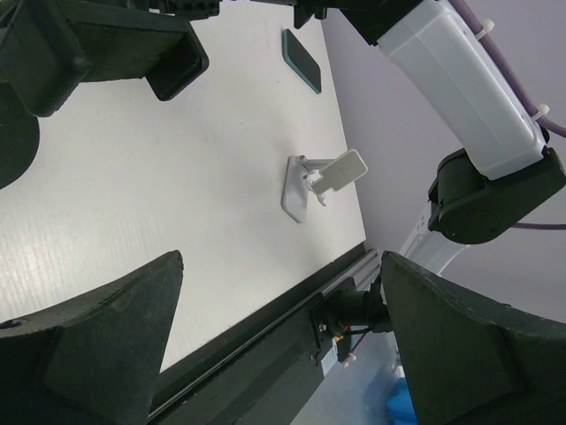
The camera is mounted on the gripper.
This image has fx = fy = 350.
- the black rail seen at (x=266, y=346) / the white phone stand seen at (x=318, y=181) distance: 0.27 m
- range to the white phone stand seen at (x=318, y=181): 0.57 m
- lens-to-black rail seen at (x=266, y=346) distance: 0.47 m
